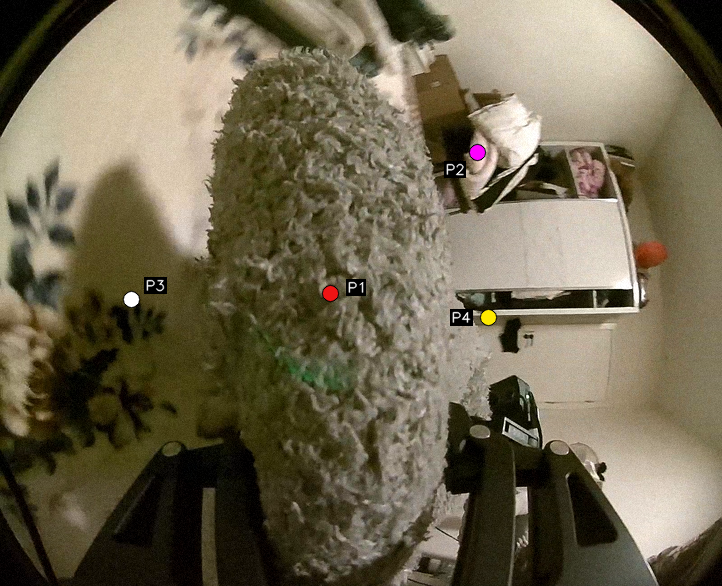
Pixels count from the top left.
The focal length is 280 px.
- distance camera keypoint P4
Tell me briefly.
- Looks like 267 cm.
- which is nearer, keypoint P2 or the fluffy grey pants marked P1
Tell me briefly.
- The fluffy grey pants marked P1, I think.
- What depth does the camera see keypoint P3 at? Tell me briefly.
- That's 15 cm.
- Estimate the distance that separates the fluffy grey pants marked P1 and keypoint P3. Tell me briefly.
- About 19 cm.
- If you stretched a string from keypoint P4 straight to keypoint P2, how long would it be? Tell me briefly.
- About 181 cm.
